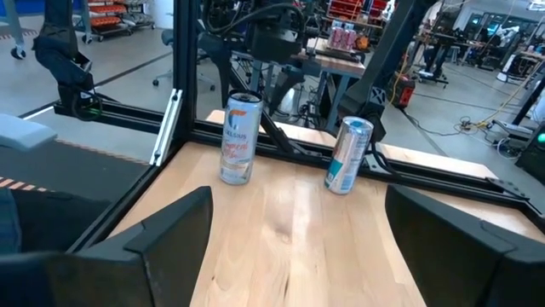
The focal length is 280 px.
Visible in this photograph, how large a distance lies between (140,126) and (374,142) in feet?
1.55

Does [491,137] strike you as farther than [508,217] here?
Yes

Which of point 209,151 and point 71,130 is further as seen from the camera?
point 71,130

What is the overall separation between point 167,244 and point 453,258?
7.4 cm

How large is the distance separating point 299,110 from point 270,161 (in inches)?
83.38

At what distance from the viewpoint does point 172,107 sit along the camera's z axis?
1.698ft

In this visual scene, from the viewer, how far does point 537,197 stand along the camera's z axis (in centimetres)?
228.8

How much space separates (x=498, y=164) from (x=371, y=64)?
3.02 metres

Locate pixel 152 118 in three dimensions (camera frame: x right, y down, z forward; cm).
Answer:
(-25.5, -7.1, 59.4)

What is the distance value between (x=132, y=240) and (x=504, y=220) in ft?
2.21

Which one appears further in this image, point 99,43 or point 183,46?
point 99,43

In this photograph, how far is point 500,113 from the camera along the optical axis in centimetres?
373.3

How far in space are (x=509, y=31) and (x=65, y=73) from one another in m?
6.14

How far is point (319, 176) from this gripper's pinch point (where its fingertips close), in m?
0.45

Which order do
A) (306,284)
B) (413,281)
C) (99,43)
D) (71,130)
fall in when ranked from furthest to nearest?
1. (99,43)
2. (71,130)
3. (413,281)
4. (306,284)

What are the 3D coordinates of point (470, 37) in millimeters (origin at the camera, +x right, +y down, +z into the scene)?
(3447, -1977, 4730)

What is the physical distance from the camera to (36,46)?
50.9cm

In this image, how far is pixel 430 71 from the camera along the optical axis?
484.3cm

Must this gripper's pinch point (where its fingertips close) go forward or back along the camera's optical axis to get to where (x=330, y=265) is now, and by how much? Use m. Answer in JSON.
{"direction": "forward", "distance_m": 0.260}

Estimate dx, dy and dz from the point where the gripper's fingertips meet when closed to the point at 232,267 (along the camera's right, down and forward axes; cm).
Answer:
(-5.8, 12.4, 23.2)

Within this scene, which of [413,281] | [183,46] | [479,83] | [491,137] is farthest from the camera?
[479,83]

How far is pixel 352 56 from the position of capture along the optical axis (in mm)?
1814

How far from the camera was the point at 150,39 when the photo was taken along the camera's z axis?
446.1cm

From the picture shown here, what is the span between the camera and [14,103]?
6.846 ft

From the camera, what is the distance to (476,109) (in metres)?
4.07

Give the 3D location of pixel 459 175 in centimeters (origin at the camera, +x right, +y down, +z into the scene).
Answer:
(42.4, 5.3, 61.7)

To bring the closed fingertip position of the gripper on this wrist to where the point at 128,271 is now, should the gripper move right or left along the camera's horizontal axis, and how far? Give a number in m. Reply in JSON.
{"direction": "left", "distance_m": 0.039}
